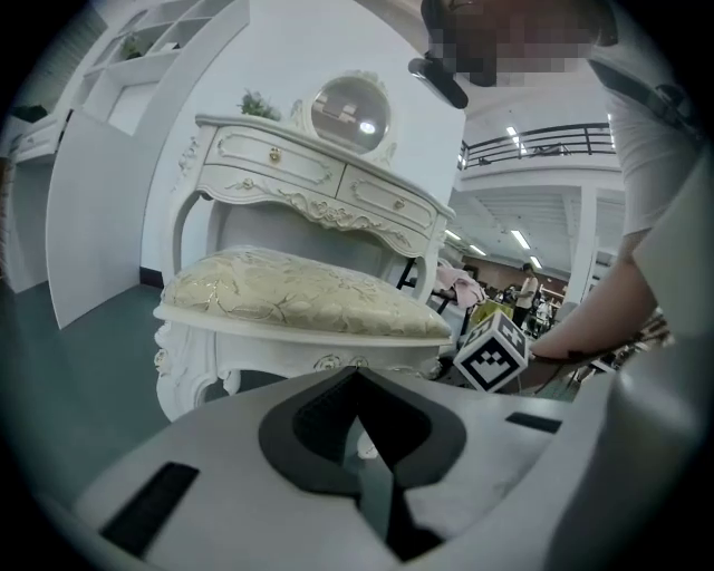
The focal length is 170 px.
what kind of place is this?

a large indoor space with furniture

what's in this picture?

a fisheye view past a gripper shows an ornate white vanity with a mirror and a cushioned stool, with someone close by on the right.

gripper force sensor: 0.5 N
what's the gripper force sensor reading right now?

the gripper force sensor reads 0.5 N.

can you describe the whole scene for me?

a fancy white dressing table with carved trim and an oval mirror stands against a pale wall, with a padded floral stool in front of it. a person with a blurred face leans in on the right, near a cube with black and white marker patterns. behind them is a big room with bright ceiling lights, a railing up high and another person in the distance.

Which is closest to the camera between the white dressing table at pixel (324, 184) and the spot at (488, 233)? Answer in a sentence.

The white dressing table at pixel (324, 184) is closer.

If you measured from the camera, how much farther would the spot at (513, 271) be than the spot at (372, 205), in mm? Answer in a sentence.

Depth difference is 4036 mm.

